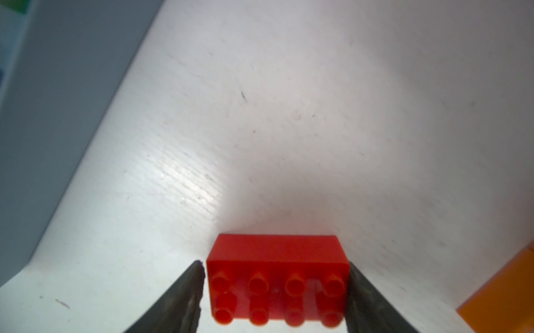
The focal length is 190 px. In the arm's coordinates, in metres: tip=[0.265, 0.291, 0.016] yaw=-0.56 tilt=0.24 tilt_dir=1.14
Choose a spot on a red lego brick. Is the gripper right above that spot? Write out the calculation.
Red lego brick: pixel (275, 276)
Spot straight below the gripper: (269, 271)
Offset right in the image ~ 0.003 m
Offset up in the image ~ 0.009 m (measured in the arm's xy plane; from this camera angle, the point appears below the landing spot)
Image right, in the arm's axes = (cos(yaw), sin(yaw)) = (cos(-0.56), sin(-0.56)) = (0.847, -0.531)
Image up, in the arm's axes = (-sin(yaw), cos(yaw)) = (0.531, 0.847)
Move = offset right * image right + offset up * image up = 0.003 * (0.847, -0.531) + 0.009 * (0.531, 0.847) = (0.007, 0.006) m
New position = tip + move = (0.265, 0.291) + (0.007, 0.006) = (0.272, 0.297) m
Length of the move = sqrt(0.007**2 + 0.006**2) = 0.009 m
Lined up (within 0.02 m)? 0.009 < 0.02, so yes
